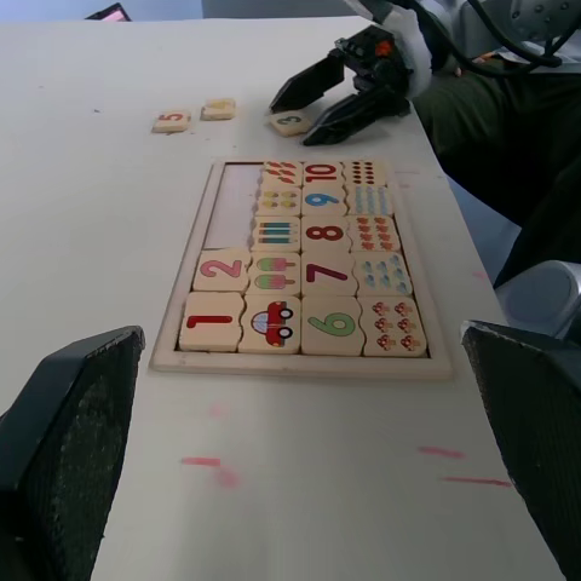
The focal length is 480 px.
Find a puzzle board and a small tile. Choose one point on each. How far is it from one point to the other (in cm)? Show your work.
Puzzle board: pixel (300, 281), depth ≈ 24.6 cm
Small tile: pixel (271, 321), depth ≈ 22.4 cm
Gap in the image plane ≈ 2.5 cm
Depth gap = 24.6 - 22.4 = 2.2 cm
Straight-line distance = √(gap in the image plane² + depth gap²) = √(2.5² + 2.2²) = 3.3 cm
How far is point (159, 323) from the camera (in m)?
0.230
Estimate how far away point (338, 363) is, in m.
0.207
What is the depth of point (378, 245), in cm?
26.7
